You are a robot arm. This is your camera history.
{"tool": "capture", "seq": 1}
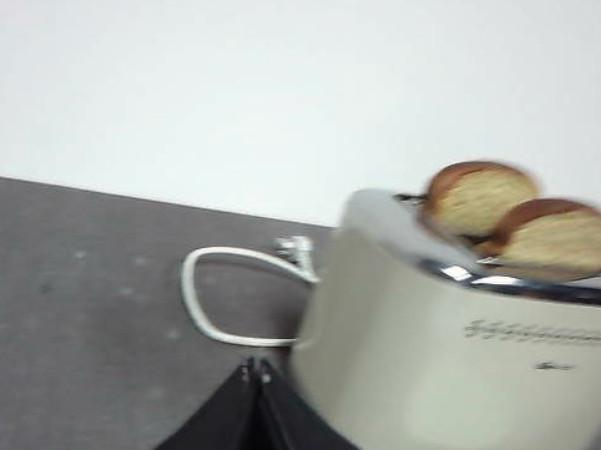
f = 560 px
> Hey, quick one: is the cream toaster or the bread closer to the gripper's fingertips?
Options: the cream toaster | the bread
the cream toaster
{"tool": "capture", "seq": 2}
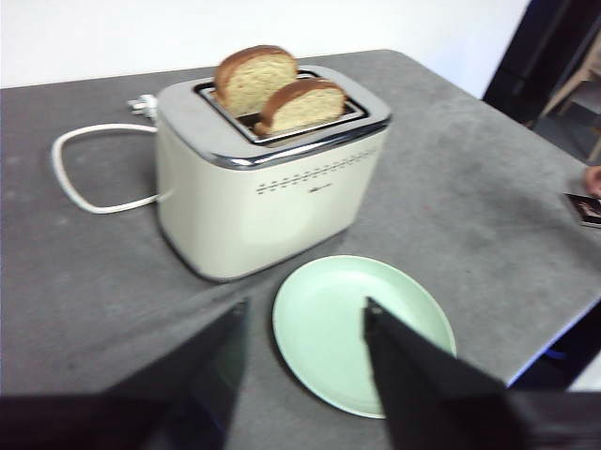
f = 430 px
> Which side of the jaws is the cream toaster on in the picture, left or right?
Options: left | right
left
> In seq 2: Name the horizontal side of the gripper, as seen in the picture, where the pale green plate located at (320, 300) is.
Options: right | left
right
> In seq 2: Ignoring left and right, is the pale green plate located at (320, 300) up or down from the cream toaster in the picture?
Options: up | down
down
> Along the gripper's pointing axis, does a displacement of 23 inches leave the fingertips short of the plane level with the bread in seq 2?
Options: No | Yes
No
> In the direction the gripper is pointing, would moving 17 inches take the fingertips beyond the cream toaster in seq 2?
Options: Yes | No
Yes
